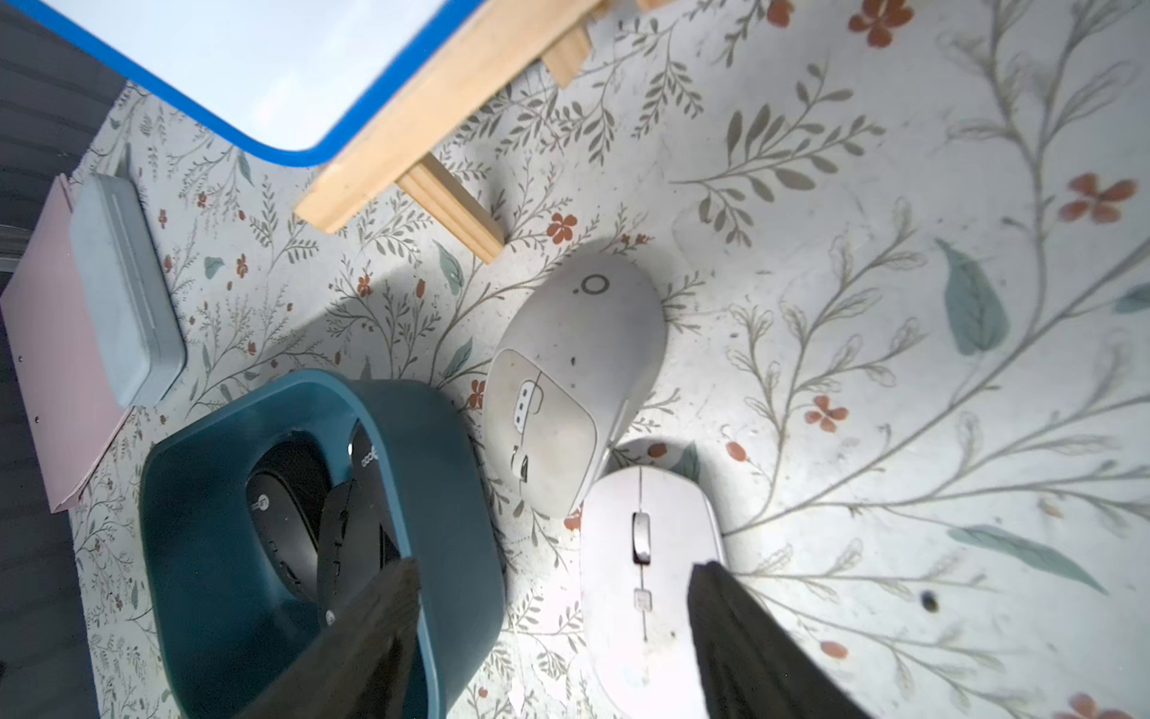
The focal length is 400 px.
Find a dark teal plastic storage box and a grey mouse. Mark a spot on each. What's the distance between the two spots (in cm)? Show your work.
Dark teal plastic storage box: at (233, 627), depth: about 27.7 cm
Grey mouse: at (581, 348), depth: about 14.8 cm
Gap across the image: about 29.2 cm
Depth gap = 27.7 - 14.8 = 12.9 cm
Straight-line distance = sqrt(gap across the image^2 + depth gap^2) = sqrt(29.2^2 + 12.9^2) = 31.9 cm
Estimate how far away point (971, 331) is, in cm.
12.5
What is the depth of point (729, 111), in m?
0.154
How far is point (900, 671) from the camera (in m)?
0.137
